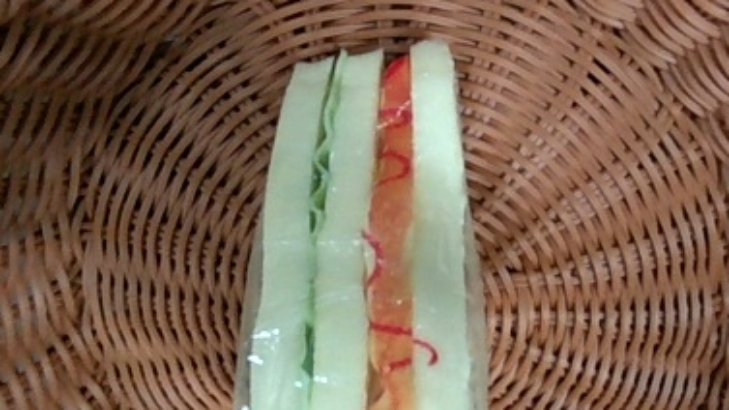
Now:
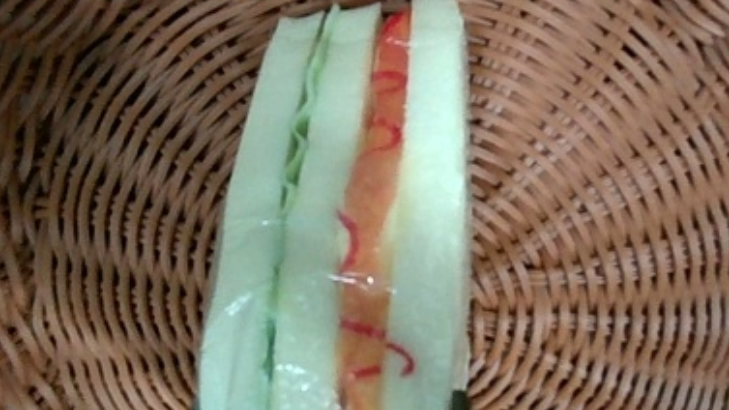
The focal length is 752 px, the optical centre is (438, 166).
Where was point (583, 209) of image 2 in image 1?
[557, 219]
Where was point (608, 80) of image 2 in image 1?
[575, 105]
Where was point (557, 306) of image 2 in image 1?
[539, 305]
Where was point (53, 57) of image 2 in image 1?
[93, 101]
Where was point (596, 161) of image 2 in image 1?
[567, 176]
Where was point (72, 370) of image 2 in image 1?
[117, 371]
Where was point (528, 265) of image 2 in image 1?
[511, 270]
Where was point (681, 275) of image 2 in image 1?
[649, 274]
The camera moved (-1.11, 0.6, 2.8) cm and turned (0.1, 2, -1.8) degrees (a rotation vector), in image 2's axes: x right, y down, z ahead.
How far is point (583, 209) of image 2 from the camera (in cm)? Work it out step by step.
Match in image 1: (557, 219)
Lens distortion: small
Without the rotation = (557, 219) rotated by (-0.1, -2, 1.8) degrees = (529, 223)
Disparity in x = 529 - 583 = -54 px
Pixels from centre = 529 - 438 = 91 px
Depth = (focal length × move right - pixels from centre × move ahead) / disparity = (752 × (-1.11) - 91 × 2.8) / (-54) = (-834.72 - 254.8) / (-54) = -1089.52 / (-54) = 20.2 cm
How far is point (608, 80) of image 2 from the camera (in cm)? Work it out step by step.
Match in image 1: (575, 105)
Lens distortion: small
Without the rotation = (575, 105) rotated by (-0.1, -2, 1.8) degrees = (550, 111)
Disparity in x = 550 - 608 = -58 px
Pixels from centre = 550 - 438 = 112 px
Depth = (focal length × move right - pixels from centre × move ahead) / disparity = (752 × (-1.11) - 112 × 2.8) / (-58) = (-834.72 - 313.6) / (-58) = -1148.32 / (-58) = 19.8 cm
